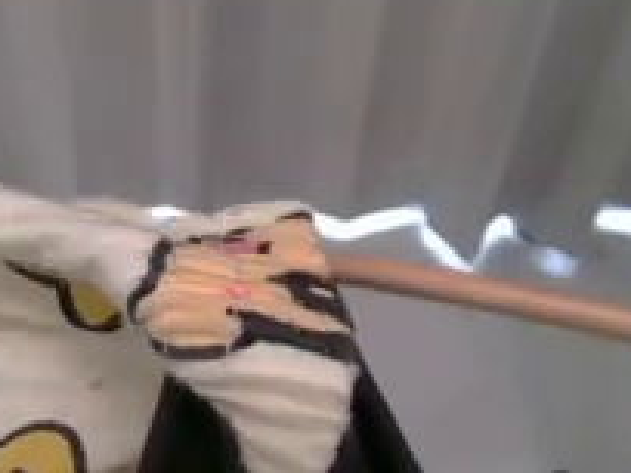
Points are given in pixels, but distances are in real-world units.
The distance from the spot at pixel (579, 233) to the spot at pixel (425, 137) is 0.9 ft.
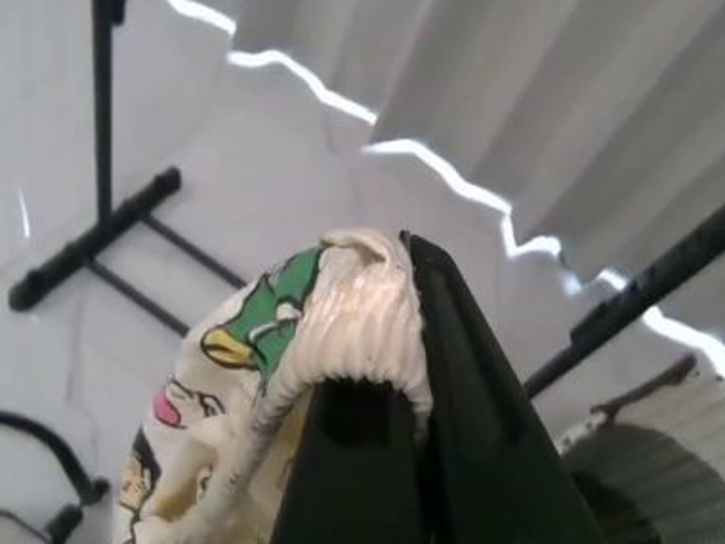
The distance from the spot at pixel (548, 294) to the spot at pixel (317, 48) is 2.6 ft.
